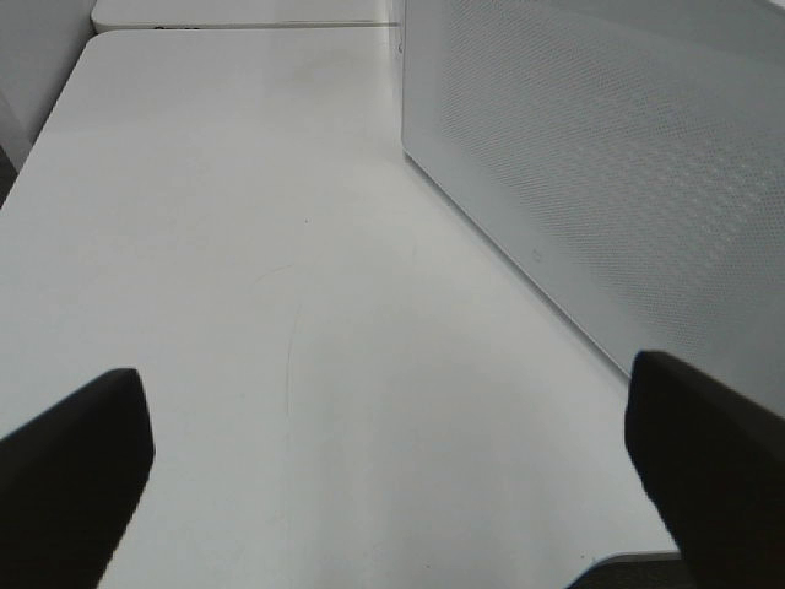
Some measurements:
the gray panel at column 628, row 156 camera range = 32 cm.
